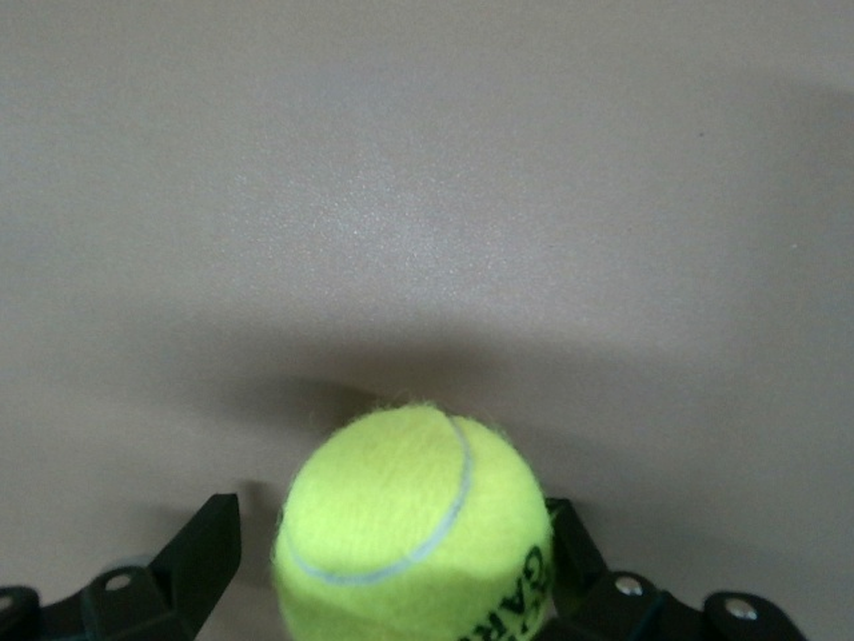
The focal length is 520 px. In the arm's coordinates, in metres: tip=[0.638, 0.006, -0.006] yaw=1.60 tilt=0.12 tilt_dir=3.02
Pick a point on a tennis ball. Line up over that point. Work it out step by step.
Tennis ball: pixel (414, 537)
Spot straight below the gripper: (396, 510)
Gap right in the picture: about 0.005 m
Gap up in the picture: about 0.013 m, ignoring height (the point only appears below the landing spot because of the viewpoint)
Picture right, in the arm's axes = (cos(yaw), sin(yaw)) = (cos(1.60), sin(1.60)) = (-0.029, 1.000)
Picture up, in the arm's axes = (-sin(yaw), cos(yaw)) = (-1.000, -0.029)
Move = gap right * picture right + gap up * picture up = 0.005 * (-0.029, 1.000) + 0.013 * (-1.000, -0.029) = (-0.013, 0.005) m
New position = tip + move = (0.638, 0.006) + (-0.013, 0.005) = (0.625, 0.011) m
Distance to move = sqrt((-0.013)^2 + 0.005^2) = 0.014 m
Already lined up (within 0.02 m)? 0.014 < 0.02, so yes
